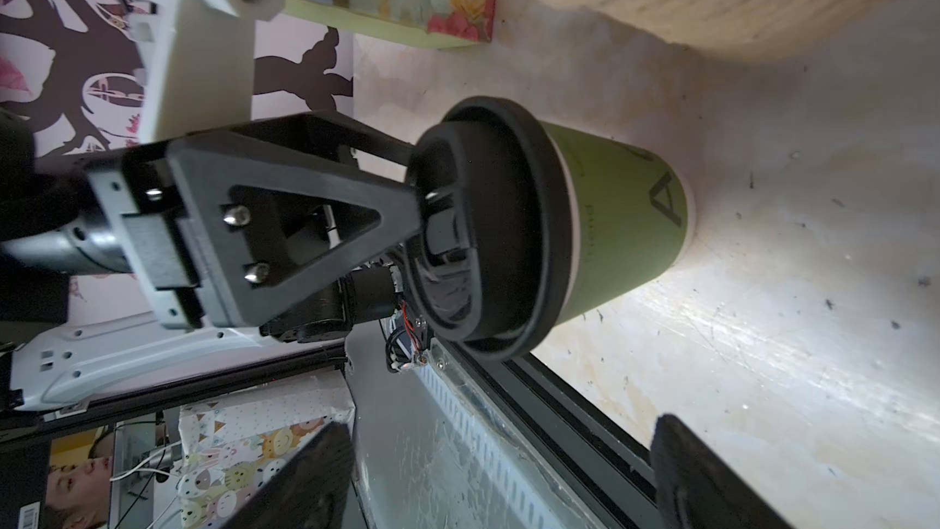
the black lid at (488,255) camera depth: 102 mm
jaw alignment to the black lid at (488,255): left: 2 mm, then up: 35 mm
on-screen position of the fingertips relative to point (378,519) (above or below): above
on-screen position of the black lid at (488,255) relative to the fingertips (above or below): above
